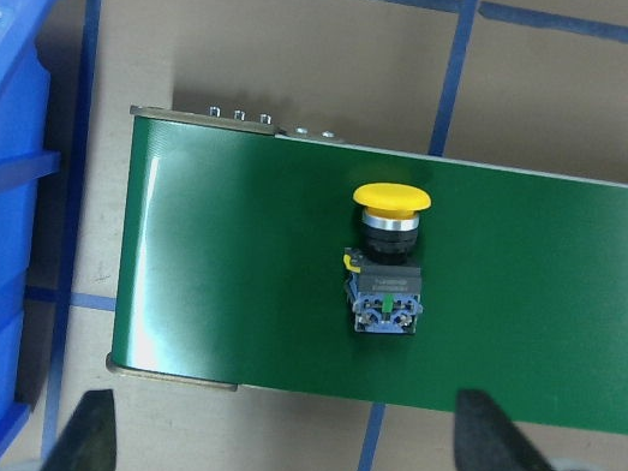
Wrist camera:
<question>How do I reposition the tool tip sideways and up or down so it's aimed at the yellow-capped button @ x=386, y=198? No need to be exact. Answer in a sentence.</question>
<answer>Adjust 63 mm right and 43 mm up.</answer>
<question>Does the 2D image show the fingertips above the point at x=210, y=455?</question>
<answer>Yes.</answer>
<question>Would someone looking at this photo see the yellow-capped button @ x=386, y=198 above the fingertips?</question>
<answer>Yes.</answer>
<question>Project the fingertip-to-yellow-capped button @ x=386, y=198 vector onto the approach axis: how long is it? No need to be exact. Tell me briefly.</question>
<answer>145 mm forward.</answer>
